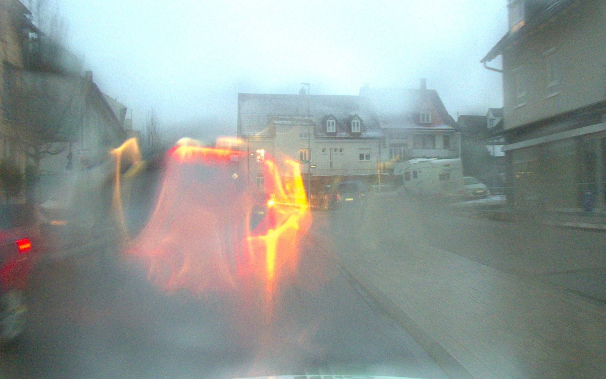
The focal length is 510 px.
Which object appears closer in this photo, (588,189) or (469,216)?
(588,189)

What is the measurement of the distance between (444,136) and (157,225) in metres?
40.0

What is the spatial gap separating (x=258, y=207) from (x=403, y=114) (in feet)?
138

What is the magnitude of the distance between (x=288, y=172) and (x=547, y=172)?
37.7 metres

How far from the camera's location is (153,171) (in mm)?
38685

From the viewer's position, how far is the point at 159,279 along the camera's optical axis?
8.87 metres

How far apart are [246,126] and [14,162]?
37.9 metres

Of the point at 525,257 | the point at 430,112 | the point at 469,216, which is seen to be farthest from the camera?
the point at 430,112

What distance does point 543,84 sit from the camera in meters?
19.5

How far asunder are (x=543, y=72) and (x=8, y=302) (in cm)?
1949

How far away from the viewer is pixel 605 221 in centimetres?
1382

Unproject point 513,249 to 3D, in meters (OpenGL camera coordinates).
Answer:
(4.64, -1.36, -11.53)

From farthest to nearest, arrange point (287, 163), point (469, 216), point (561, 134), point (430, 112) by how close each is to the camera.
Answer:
point (430, 112)
point (287, 163)
point (469, 216)
point (561, 134)

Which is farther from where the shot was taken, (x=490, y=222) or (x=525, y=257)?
(x=490, y=222)

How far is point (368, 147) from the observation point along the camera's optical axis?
57.7 meters

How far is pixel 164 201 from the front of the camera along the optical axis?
105 ft

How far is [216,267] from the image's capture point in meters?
9.73

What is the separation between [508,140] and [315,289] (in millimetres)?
17285

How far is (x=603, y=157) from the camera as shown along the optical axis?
1631 cm

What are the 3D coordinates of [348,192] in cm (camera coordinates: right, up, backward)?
(271, -39, -3392)

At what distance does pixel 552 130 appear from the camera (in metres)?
18.9

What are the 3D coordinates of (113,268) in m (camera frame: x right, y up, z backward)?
(-3.96, -1.61, -10.40)

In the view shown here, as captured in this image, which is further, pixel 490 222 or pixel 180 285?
pixel 490 222
